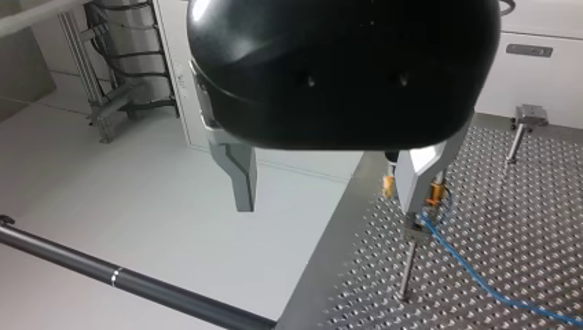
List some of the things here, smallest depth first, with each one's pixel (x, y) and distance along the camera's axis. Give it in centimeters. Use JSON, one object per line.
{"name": "orange pneumatic fitting", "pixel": [436, 193], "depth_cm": 45.9}
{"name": "blue tube", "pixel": [530, 307], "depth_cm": 51.5}
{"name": "black metal pole", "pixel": [217, 312], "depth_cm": 55.5}
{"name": "metal stand", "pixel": [528, 117], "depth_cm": 66.4}
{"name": "white cabinet", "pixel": [556, 83], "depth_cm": 119.0}
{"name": "white cabinet", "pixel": [340, 167], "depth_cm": 178.3}
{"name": "metal stand", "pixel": [102, 106], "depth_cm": 205.8}

